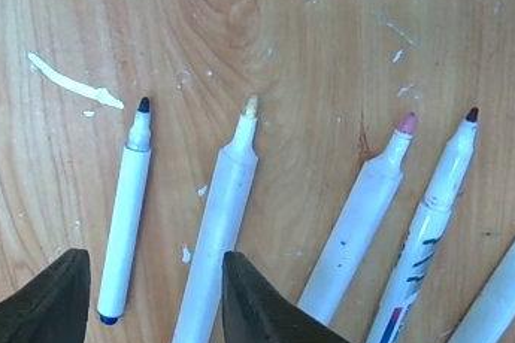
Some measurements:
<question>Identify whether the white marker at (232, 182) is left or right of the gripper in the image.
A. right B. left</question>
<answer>A. right</answer>
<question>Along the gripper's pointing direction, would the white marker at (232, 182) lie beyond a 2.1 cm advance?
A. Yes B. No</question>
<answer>A. Yes</answer>
